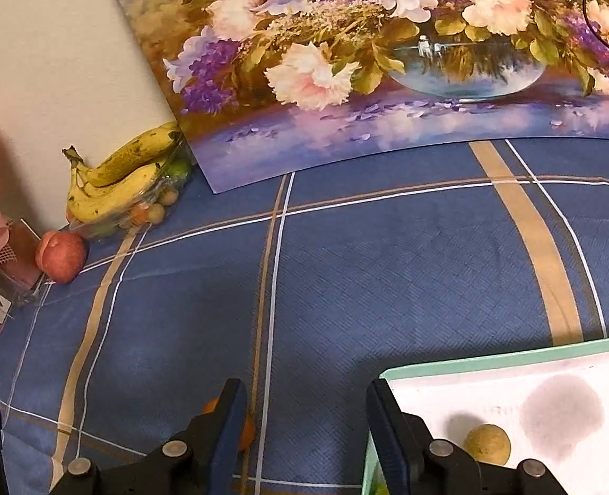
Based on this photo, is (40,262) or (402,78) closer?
(402,78)

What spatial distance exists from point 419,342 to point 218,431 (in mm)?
144

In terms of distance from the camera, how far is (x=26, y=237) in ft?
1.38

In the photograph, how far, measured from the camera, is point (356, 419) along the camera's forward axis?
0.17 meters

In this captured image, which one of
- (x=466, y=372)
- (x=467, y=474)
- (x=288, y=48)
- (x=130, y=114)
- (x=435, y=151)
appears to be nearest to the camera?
(x=467, y=474)

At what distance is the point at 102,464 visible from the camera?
0.629 ft

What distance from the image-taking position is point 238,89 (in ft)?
0.98

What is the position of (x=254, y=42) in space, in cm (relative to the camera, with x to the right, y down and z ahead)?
(-4.7, -20.1, 26.7)

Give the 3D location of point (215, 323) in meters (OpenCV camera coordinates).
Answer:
(-0.071, 0.059, 0.247)

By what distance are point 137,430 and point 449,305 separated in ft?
0.83

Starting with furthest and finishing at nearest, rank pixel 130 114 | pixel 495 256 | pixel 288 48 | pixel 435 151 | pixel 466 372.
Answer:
pixel 130 114, pixel 435 151, pixel 288 48, pixel 495 256, pixel 466 372

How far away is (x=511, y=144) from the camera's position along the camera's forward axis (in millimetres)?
278

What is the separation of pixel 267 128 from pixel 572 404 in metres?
0.35

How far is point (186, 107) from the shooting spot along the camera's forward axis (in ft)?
1.03

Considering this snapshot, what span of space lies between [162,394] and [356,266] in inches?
7.18

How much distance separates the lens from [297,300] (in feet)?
0.77

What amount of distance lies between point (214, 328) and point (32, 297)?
1.486ft

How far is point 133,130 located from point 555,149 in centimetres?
52.3

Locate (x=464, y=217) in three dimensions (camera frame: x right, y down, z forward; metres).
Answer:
(0.124, -0.027, 0.232)

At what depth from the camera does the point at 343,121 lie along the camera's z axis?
30.8cm

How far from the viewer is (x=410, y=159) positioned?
30.2 cm

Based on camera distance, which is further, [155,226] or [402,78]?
[155,226]

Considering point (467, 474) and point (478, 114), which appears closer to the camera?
point (467, 474)
